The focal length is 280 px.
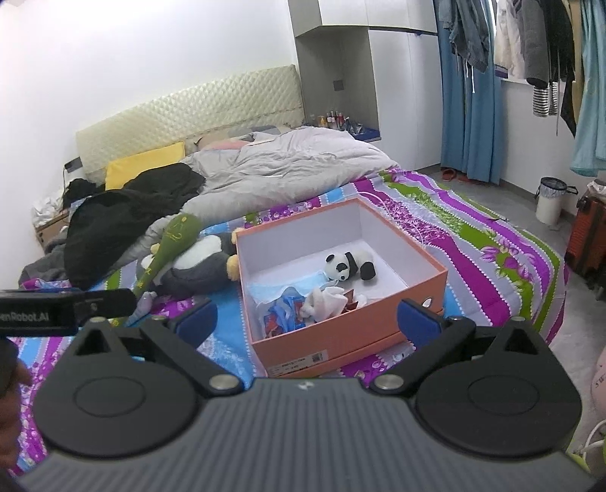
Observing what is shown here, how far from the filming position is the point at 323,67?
2046mm

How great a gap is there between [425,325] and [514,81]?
94.47 inches

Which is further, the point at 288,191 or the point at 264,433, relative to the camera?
the point at 288,191

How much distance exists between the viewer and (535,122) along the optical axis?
4.853ft

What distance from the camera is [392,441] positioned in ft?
0.126

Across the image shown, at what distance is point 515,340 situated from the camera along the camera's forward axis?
0.066m

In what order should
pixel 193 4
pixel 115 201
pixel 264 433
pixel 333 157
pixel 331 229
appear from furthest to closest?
pixel 193 4 > pixel 333 157 > pixel 115 201 > pixel 331 229 > pixel 264 433

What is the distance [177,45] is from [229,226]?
69.05 inches

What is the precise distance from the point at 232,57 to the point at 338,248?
1.899 m

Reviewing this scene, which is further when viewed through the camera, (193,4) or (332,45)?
(332,45)

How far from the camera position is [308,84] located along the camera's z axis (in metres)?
2.063

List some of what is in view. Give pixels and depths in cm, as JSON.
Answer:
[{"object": "open pink box", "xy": [341, 333], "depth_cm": 37.7}, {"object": "small panda plush", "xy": [349, 264], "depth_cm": 57.7}, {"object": "blue face mask", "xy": [265, 290], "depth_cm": 55.4}, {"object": "long green plush club", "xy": [167, 250], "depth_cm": 60.5}, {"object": "white sock", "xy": [326, 299], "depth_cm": 45.4}]

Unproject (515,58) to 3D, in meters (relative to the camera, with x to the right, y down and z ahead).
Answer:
(1.092, -0.921, 0.951)

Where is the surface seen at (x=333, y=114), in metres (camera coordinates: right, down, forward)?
(0.213, -0.985, 2.188)

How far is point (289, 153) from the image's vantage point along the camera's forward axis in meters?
1.300

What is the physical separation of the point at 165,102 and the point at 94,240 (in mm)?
1491

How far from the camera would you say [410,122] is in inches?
81.95

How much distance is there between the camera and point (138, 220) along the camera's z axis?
79.3cm
